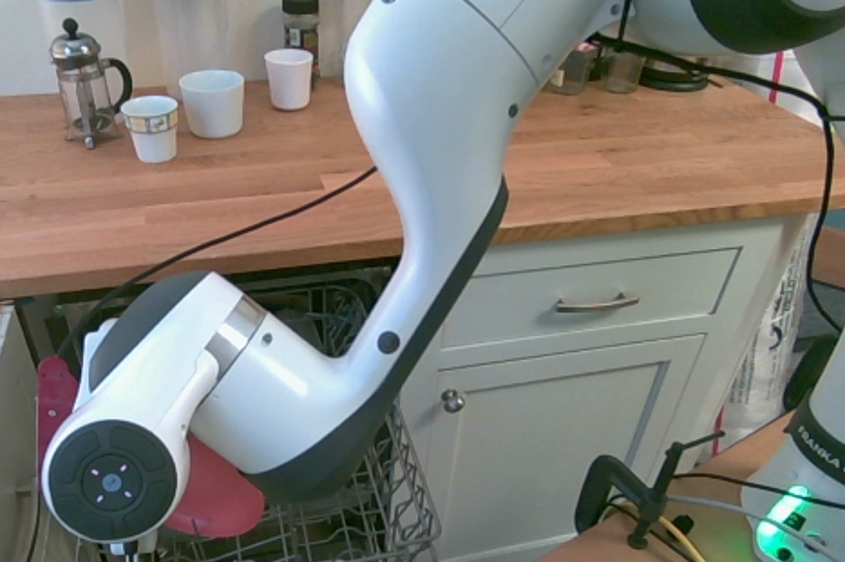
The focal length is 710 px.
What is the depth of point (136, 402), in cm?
40.1
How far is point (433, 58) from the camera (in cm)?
35.7
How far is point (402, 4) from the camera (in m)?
0.362
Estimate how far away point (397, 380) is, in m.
0.447
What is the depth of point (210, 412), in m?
0.446
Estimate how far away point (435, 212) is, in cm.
39.8
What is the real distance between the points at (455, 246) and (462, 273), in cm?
1.9
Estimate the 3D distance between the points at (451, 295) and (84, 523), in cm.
24.9
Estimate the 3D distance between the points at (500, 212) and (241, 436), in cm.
20.9
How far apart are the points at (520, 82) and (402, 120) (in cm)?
6.3
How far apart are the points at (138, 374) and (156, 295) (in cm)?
5.6
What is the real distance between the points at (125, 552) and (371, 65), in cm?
39.5
